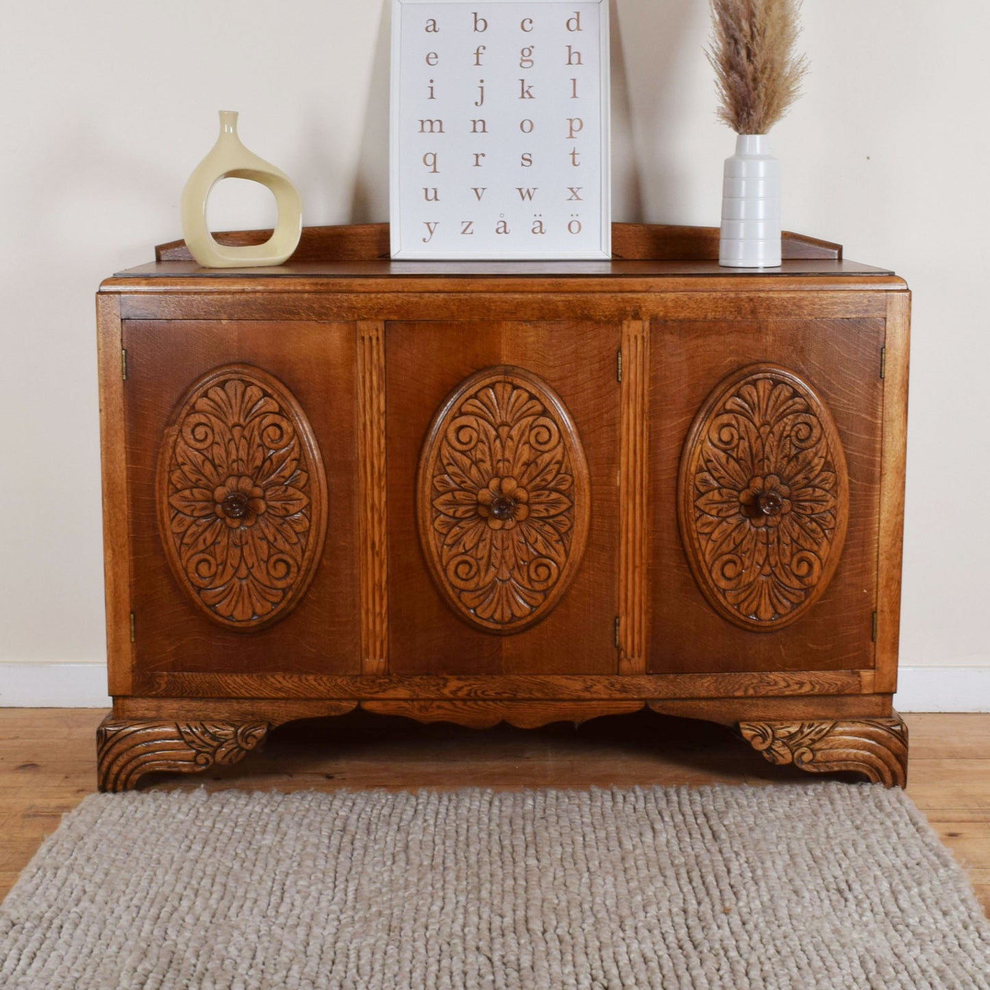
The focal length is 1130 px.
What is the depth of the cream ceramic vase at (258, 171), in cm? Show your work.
Edge pixels: (230, 111), (230, 268)
Physical size ≈ 25.6 cm
Apparent size = 268 - 111 = 157 px
Distance = focal length · physical size / apparent size = 1130 · 25.6 / 157 = 184.3 cm
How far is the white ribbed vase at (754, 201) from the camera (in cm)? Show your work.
Edge pixels: (751, 134), (750, 267)
Physical size ≈ 21.5 cm
Apparent size = √((751 - 750)² + (267 - 134)²) = 133 px
Distance = focal length · physical size / apparent size = 1130 · 21.5 / 133 = 182.7 cm
